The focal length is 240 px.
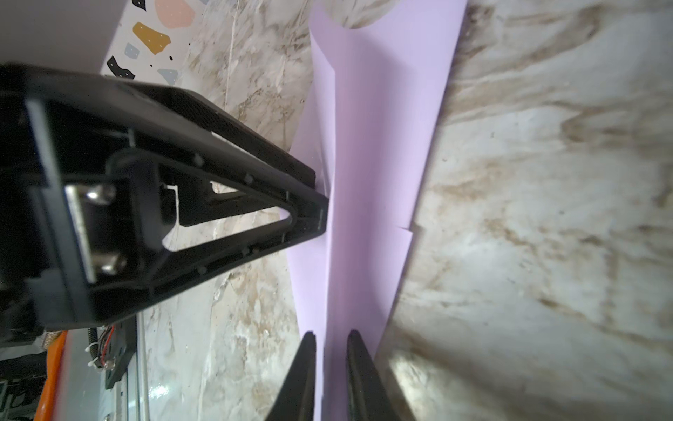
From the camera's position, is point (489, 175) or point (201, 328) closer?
point (489, 175)

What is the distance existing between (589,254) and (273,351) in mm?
136

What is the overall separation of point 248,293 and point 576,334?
0.153 metres

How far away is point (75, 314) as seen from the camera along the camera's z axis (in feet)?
0.221

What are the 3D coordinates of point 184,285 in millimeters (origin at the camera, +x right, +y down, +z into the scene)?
(-50, 25, 80)

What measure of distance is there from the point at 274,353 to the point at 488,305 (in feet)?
0.349

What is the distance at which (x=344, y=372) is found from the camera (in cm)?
9.4

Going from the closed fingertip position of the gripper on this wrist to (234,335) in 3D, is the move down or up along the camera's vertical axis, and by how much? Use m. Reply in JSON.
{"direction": "down", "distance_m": 0.028}

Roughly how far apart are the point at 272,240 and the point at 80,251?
5.3 cm

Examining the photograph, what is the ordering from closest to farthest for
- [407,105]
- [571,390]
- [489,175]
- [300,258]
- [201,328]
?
[571,390] → [489,175] → [407,105] → [300,258] → [201,328]

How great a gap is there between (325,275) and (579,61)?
0.116 m

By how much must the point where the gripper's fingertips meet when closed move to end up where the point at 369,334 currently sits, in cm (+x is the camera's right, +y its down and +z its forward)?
(1.6, -0.3, 0.0)

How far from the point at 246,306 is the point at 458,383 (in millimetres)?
123

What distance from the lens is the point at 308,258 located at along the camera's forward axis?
0.408 feet

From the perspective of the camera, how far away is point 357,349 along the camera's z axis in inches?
3.18

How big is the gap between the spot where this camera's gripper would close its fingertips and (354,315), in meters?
0.014

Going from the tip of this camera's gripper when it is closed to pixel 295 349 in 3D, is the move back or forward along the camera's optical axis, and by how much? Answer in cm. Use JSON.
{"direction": "forward", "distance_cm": 2.5}

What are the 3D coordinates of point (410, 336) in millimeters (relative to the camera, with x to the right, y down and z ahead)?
(29, 44, 87)

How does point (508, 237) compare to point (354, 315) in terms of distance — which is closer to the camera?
point (508, 237)

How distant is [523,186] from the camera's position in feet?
0.247

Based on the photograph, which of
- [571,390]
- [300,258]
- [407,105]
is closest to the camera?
[571,390]

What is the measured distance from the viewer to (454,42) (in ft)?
0.324

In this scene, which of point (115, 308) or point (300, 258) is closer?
point (115, 308)

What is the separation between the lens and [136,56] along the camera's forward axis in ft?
1.457

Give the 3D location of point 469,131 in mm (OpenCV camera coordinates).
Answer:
(52, -27, 89)

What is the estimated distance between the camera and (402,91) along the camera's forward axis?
0.107m

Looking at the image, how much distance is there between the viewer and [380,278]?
0.096 meters
